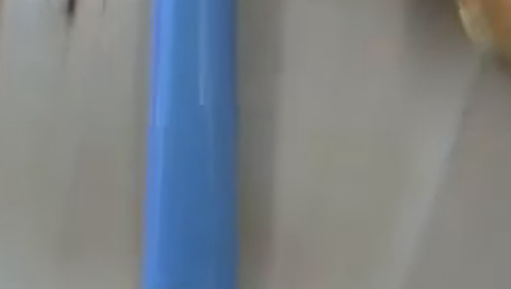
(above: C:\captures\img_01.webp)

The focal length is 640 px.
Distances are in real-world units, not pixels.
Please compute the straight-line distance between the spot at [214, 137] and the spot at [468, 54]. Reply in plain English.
approx 4.9 cm

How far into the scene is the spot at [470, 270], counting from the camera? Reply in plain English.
Roughly 13.1 cm from the viewpoint.

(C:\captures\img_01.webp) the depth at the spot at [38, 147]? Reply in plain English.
The depth is 11.1 cm.

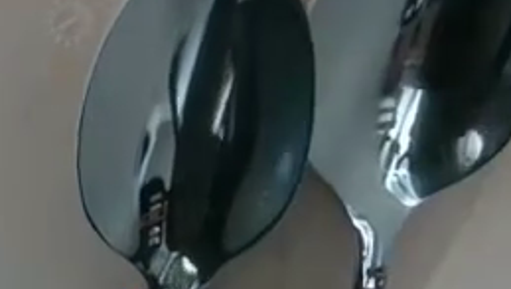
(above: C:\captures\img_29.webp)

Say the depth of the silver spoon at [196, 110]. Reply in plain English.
Close to 9.7 cm.

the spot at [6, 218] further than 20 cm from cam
No

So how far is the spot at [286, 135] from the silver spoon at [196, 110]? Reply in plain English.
Somewhere around 1.4 cm.

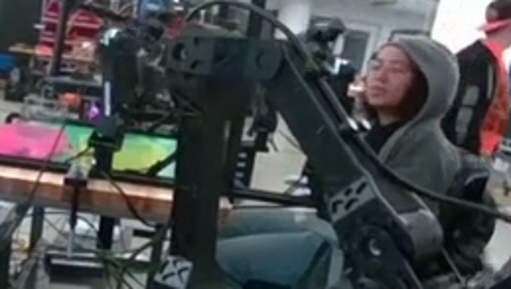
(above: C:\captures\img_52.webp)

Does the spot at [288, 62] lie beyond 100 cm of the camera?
No

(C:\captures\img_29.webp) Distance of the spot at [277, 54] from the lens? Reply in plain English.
Looks like 9.8 cm.

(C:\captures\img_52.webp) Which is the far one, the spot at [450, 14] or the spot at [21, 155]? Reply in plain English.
Looks like the spot at [450, 14].

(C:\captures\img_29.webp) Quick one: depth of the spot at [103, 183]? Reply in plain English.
9.6 cm or so.

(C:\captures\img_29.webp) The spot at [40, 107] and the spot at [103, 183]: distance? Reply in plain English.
Estimated: 1.6 cm.

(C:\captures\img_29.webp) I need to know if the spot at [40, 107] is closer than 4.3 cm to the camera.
No

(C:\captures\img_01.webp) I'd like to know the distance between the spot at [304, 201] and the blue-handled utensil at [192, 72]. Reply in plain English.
About 3.3 cm.

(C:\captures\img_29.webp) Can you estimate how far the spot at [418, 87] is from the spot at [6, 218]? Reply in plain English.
The distance is about 6.7 cm.

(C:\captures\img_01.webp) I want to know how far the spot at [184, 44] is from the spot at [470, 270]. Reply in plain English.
They're about 7.0 cm apart.

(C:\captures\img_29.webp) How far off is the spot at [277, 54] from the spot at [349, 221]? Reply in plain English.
roughly 3.0 cm

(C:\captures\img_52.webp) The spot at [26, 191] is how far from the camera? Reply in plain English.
163.9 cm from the camera.

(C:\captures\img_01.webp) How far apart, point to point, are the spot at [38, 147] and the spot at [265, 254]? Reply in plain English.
That's roughly 4.7 cm.

